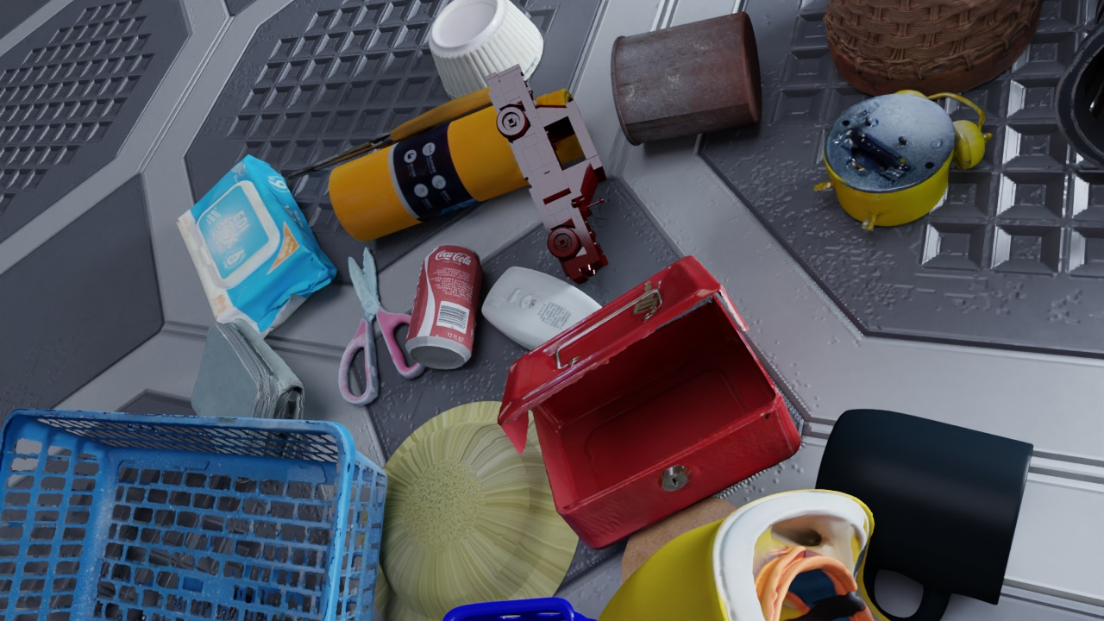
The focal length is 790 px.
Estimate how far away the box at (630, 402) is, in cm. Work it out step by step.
Edges: (517, 451), (741, 316)
Actual span parallel to the image plane ≈ 17.1 cm
Apparent span = √((741 − 517)² + (451 − 316)²) = 262 px
Distance = focal length × actual span ÷ apparent span = 790 × 17.1 ÷ 262 = 51.6 cm
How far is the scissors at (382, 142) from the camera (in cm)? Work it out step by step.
Edges: (286, 175), (489, 95)
Actual span parallel to the image plane ≈ 20.8 cm
Apparent span = √((489 − 286)² + (175 − 95)²) = 218 px
Distance = focal length × actual span ÷ apparent span = 790 × 20.8 ÷ 218 = 75.4 cm
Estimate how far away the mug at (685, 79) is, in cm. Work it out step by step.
Edges: (612, 91), (759, 63)
Actual span parallel to the image plane ≈ 12.4 cm
Apparent span = √((759 − 612)² + (91 − 63)²) = 150 px
Distance = focal length × actual span ÷ apparent span = 790 × 12.4 ÷ 150 = 65.3 cm
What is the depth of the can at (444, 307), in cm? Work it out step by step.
Edges: (458, 246), (434, 369)
Actual span parallel to the image plane ≈ 10.5 cm
Apparent span = √((458 − 434)² + (369 − 246)²) = 125 px
Distance = focal length × actual span ÷ apparent span = 790 × 10.5 ÷ 125 = 66.4 cm
